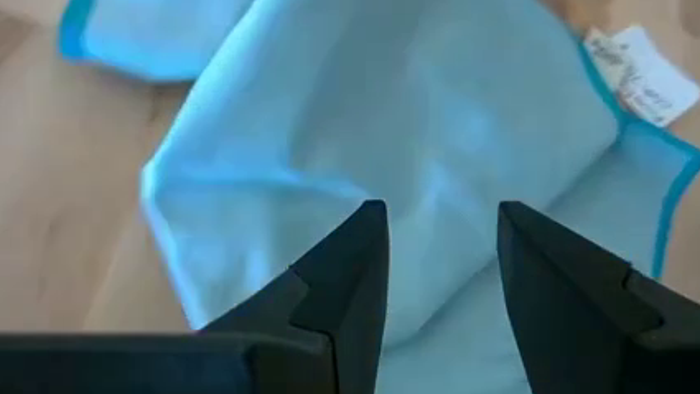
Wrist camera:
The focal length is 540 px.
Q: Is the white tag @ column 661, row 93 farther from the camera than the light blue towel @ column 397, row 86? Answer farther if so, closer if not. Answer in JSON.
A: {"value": "farther"}
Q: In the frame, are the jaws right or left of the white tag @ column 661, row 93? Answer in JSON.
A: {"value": "left"}
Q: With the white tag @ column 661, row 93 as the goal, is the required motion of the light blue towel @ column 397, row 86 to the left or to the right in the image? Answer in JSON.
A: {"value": "right"}
